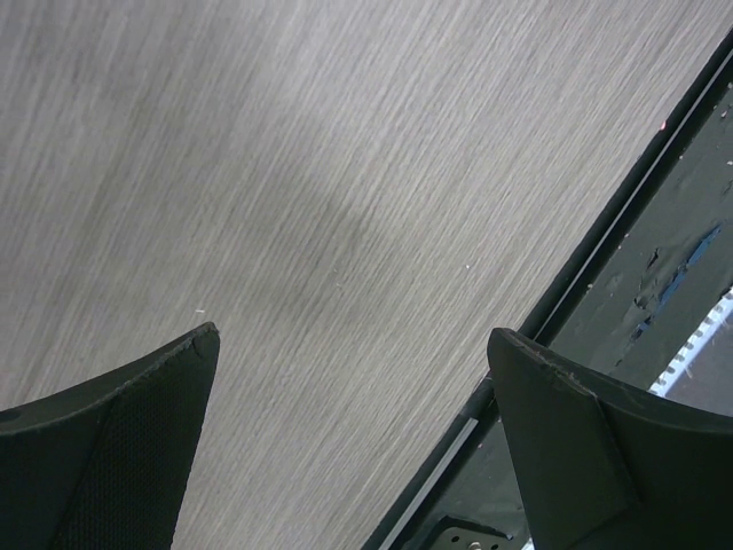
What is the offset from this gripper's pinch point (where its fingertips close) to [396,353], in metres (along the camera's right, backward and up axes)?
(0.020, -0.114, -0.026)

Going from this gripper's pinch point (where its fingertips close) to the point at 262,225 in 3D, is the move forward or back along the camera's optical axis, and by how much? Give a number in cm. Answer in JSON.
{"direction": "forward", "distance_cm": 6.5}

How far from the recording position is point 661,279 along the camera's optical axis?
29.6cm

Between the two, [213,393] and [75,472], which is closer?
[75,472]

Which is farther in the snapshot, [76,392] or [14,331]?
[14,331]

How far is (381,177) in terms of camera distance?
8.71 inches

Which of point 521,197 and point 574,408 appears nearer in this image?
point 574,408

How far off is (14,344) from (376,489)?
0.732 feet

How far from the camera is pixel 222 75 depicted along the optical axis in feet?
0.61

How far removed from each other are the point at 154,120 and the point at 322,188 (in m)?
0.08

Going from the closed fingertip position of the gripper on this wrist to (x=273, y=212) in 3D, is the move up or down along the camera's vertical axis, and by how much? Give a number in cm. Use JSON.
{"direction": "up", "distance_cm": 4.9}

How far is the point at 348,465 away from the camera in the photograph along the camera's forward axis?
0.28 meters

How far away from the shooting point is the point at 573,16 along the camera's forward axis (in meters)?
0.22

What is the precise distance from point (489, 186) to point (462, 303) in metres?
0.07

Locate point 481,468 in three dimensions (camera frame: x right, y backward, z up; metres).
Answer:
(0.081, -0.318, -0.135)

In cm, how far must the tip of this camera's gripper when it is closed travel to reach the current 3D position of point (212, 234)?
9.9

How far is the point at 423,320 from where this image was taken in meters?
0.26

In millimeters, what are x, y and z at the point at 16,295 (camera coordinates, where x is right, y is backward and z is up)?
(-155, -196, -8)

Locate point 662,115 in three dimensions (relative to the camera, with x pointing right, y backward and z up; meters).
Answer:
(0.167, -0.251, 0.092)

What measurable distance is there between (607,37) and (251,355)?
24.6cm

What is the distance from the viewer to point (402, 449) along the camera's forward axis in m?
0.29

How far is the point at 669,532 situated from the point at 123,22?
0.22 metres

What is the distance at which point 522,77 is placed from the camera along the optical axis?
22.2 centimetres

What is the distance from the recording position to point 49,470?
0.07 m

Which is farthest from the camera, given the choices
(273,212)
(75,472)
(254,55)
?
(273,212)

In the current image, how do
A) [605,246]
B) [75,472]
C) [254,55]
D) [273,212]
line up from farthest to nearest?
[605,246]
[273,212]
[254,55]
[75,472]

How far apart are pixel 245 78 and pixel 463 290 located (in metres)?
0.16
